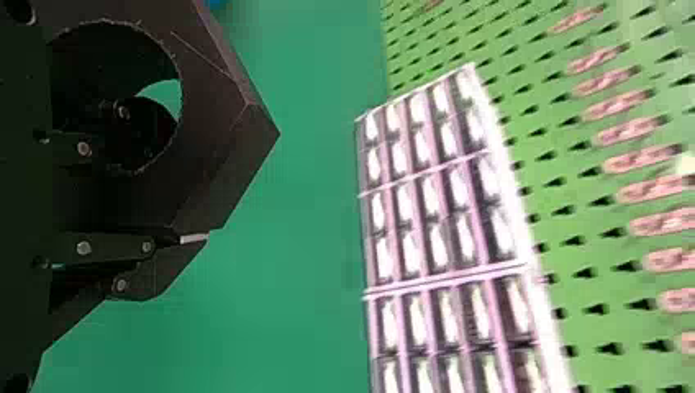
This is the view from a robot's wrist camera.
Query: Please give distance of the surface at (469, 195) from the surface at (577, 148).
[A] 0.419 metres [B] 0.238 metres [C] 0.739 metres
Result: B
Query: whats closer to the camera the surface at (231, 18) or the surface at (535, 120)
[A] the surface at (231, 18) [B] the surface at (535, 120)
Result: A
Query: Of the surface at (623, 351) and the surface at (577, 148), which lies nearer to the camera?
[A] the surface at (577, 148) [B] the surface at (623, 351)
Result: B
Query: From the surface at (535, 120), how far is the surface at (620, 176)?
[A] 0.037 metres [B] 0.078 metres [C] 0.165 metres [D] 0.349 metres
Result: C
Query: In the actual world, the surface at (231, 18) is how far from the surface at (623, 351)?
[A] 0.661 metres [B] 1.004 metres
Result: A
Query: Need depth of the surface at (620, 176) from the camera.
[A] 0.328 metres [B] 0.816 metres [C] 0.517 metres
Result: C
